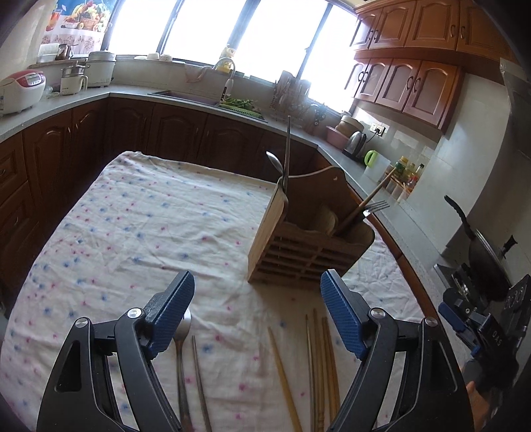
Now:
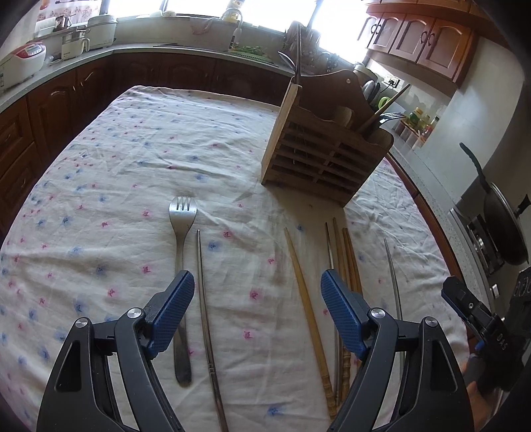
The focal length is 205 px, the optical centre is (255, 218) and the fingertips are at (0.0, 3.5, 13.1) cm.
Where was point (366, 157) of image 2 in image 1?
[347, 256]
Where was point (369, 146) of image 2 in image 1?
[350, 247]
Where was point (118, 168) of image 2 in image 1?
[115, 264]
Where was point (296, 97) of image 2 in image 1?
[282, 213]
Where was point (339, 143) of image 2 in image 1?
[321, 249]
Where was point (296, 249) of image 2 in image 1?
[278, 344]
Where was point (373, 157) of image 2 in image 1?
[354, 255]
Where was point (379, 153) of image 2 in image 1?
[360, 250]
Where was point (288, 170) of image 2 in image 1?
[273, 272]
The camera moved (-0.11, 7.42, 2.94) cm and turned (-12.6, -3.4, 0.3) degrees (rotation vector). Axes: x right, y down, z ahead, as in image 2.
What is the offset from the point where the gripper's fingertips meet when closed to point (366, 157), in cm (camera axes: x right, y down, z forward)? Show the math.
Match in image 1: (347, 256)
Lens distortion: too large to triangulate
Estimated depth: about 23.3 cm
Right of the camera: about 14.6 cm
Down from the camera: about -7.9 cm
Offset = (right, down, depth) - fingertips = (14.6, -7.9, 23.3) - (0.0, 3.5, 13.1) = (14.6, -11.4, 10.2) cm
If I closed now, would that point be between the fingertips? no
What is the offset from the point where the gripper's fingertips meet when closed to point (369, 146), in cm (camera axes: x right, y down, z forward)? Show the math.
Match in image 1: (350, 247)
Lens distortion: too large to triangulate
Estimated depth: about 22.0 cm
Right of the camera: about 14.4 cm
Down from the camera: about -9.0 cm
Offset = (right, down, depth) - fingertips = (14.4, -9.0, 22.0) - (0.0, 3.5, 13.1) = (14.4, -12.5, 8.9) cm
If I closed now, would that point be between the fingertips? no
